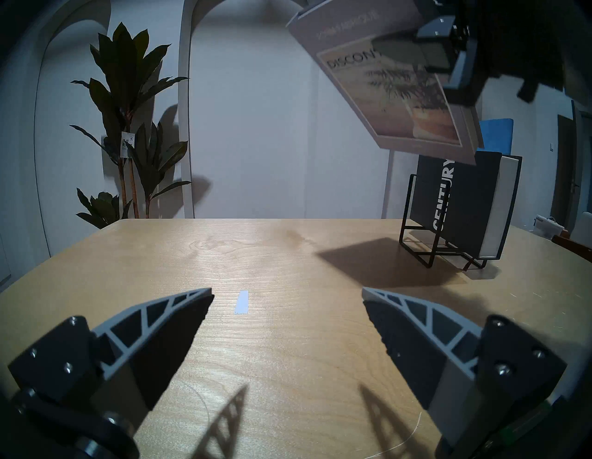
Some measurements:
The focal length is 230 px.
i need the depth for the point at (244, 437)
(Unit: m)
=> 0.119
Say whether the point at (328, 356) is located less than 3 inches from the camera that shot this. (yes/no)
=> No
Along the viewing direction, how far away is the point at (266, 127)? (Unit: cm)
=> 144.6
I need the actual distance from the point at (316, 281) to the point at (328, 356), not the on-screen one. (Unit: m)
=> 0.125
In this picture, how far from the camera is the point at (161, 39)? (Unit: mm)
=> 1038
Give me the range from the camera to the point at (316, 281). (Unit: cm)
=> 30.5
